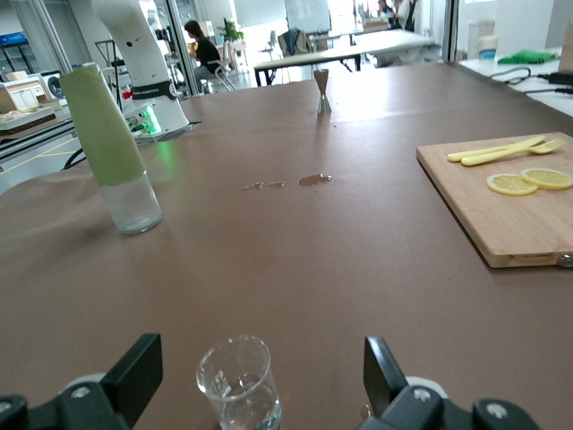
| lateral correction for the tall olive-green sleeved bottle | left |
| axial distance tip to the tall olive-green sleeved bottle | 32.0cm |
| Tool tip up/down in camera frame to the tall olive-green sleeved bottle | up |
